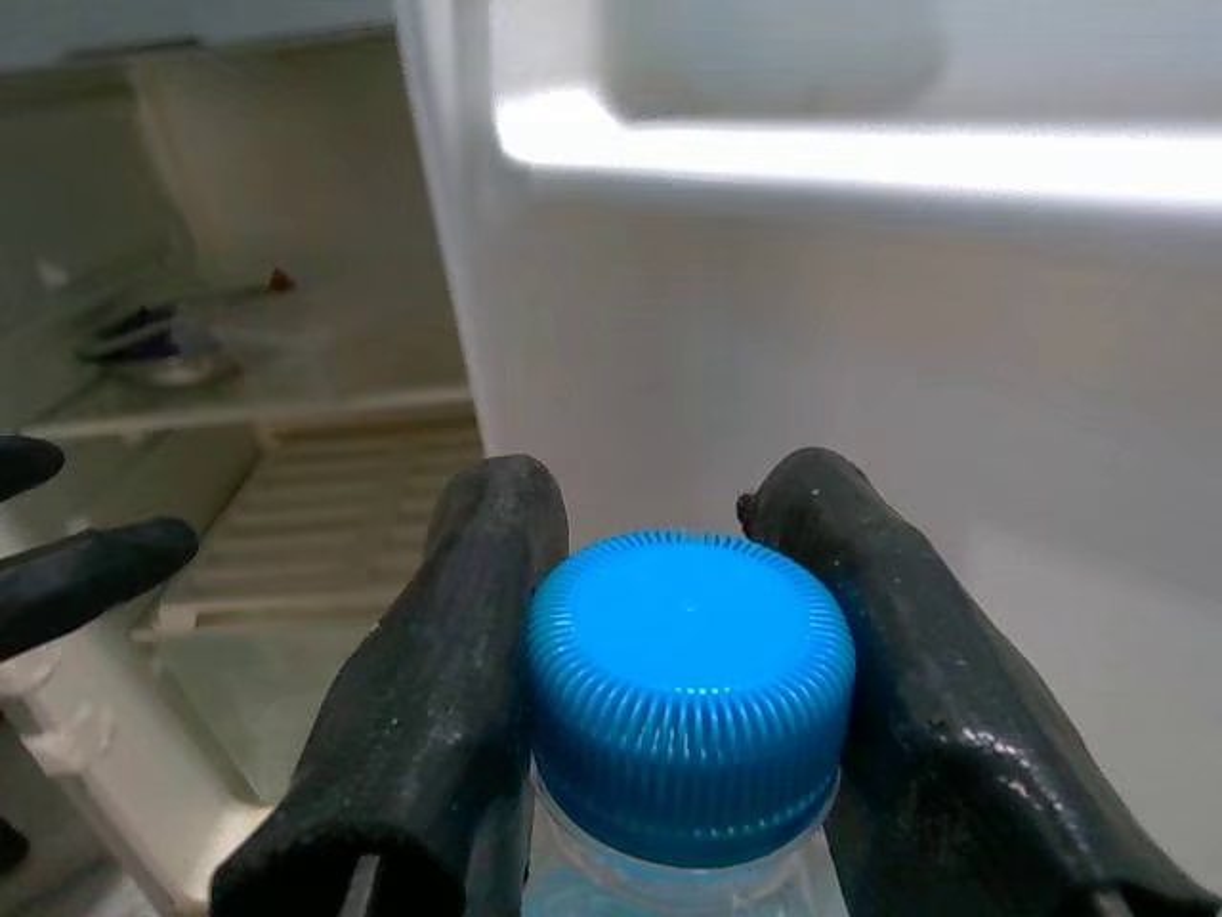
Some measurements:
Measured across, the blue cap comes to 2.6 cm.
